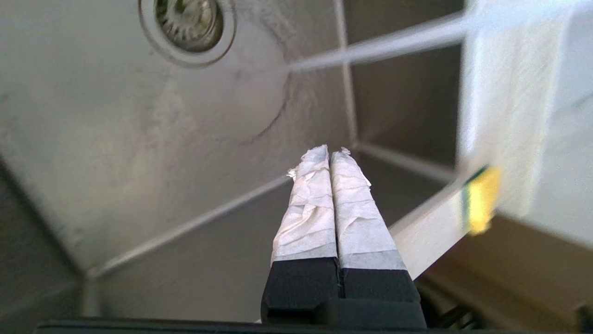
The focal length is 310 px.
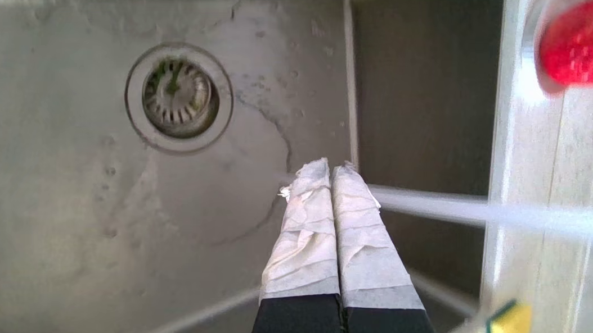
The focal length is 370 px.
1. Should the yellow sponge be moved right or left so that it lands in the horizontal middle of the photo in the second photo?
Left.
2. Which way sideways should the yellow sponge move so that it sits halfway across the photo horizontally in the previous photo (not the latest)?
Left.
